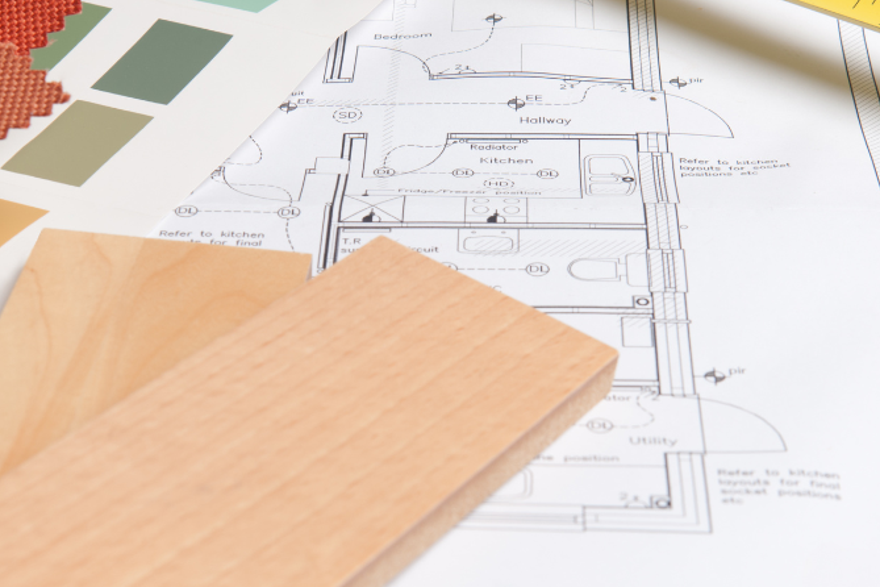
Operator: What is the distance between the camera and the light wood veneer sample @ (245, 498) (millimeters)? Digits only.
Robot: 283
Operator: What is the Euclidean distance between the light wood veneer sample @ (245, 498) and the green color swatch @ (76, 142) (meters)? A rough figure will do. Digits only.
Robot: 0.13
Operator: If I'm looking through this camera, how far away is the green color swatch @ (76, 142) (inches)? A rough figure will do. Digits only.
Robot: 15
